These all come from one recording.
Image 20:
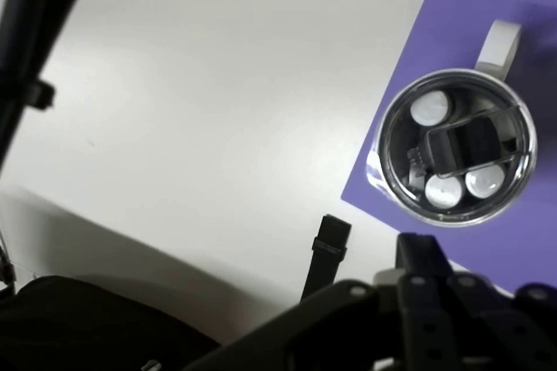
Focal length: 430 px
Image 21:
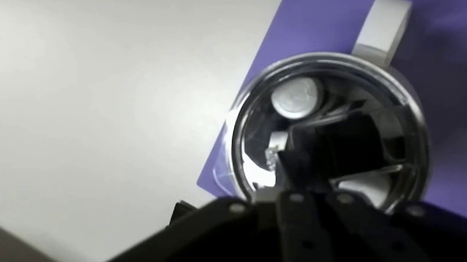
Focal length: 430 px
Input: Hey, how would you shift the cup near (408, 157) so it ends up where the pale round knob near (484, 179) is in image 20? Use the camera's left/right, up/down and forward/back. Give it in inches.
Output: Right: 1.3 inches / down: 0.6 inches / back: 1.2 inches.
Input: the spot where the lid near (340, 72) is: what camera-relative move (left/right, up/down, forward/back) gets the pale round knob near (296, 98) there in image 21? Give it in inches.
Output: Right: 0.6 inches / up: 0.4 inches / back: 0.4 inches.
